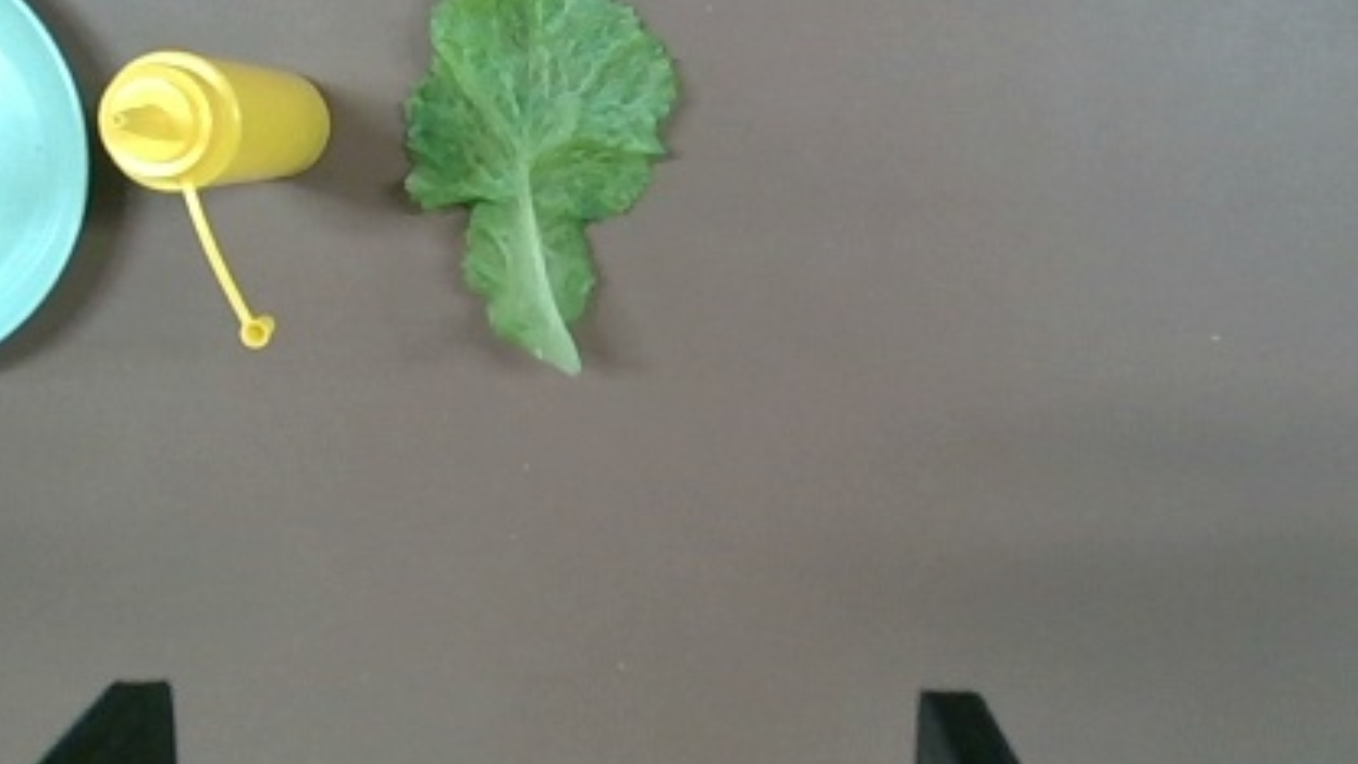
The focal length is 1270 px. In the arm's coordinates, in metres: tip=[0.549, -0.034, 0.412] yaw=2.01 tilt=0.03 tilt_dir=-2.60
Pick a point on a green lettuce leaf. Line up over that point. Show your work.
Green lettuce leaf: pixel (543, 106)
Where the gripper would land: (612, 312)
Error right in the image ≈ -0.028 m
Error up in the image ≈ 0.094 m
Image right, in the arm's axes = (cos(yaw), sin(yaw)) = (cos(2.01), sin(2.01)) = (-0.425, 0.905)
Image up, in the arm's axes = (-sin(yaw), cos(yaw)) = (-0.905, -0.425)
Move = error right * image right + error up * image up = -0.028 * (-0.425, 0.905) + 0.094 * (-0.905, -0.425) = (-0.073, -0.065) m
Target = tip + move = (0.549, -0.034) + (-0.073, -0.065) = (0.476, -0.099) m
Length of the move = sqrt((-0.073)^2 + (-0.065)^2) = 0.098 m
Lined up already (within 0.02 m)? 0.098 >= 0.02, so no
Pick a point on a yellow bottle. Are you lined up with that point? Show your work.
Yellow bottle: pixel (187, 122)
Where the gripper would land: (612, 312)
Error right in the image ≈ -0.136 m
Error up in the image ≈ 0.085 m
Image right, in the arm's axes = (cos(yaw), sin(yaw)) = (cos(2.01), sin(2.01)) = (-0.425, 0.905)
Image up, in the arm's axes = (-sin(yaw), cos(yaw)) = (-0.905, -0.425)
Move = error right * image right + error up * image up = -0.136 * (-0.425, 0.905) + 0.085 * (-0.905, -0.425) = (-0.019, -0.159) m
Target = tip + move = (0.549, -0.034) + (-0.019, -0.159) = (0.530, -0.193) m
Length of the move = sqrt((-0.019)^2 + (-0.159)^2) = 0.160 m
Lined up (within 0.02 m)? 0.160 >= 0.02, so no
